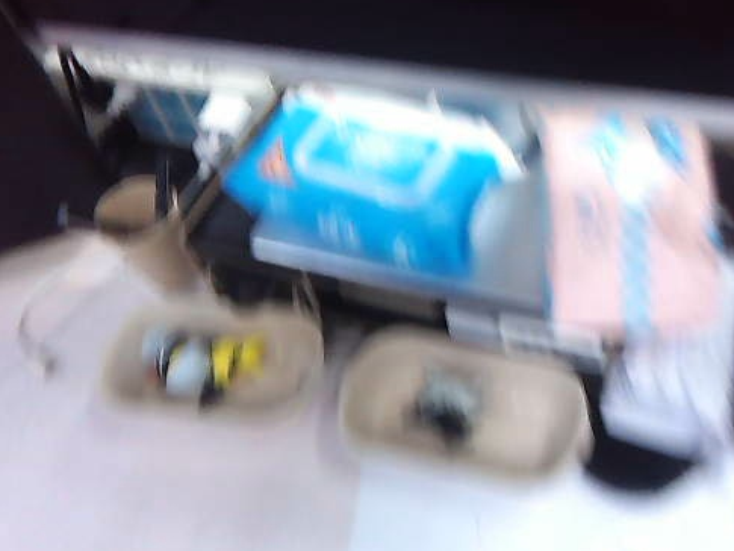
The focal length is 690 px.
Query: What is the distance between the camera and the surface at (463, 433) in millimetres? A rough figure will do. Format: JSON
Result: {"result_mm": 553}
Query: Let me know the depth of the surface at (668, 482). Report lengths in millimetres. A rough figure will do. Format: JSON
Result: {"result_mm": 504}
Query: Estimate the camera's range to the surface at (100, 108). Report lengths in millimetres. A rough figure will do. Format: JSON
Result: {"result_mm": 784}
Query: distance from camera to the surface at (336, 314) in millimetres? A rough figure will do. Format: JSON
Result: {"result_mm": 598}
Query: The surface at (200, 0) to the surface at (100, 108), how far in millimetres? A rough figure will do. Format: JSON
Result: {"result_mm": 359}
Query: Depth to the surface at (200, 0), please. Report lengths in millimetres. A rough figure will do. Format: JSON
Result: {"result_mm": 473}
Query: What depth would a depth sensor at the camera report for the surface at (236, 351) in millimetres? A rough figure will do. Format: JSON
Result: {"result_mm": 610}
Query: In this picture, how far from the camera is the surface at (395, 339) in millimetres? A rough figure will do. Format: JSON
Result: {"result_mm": 570}
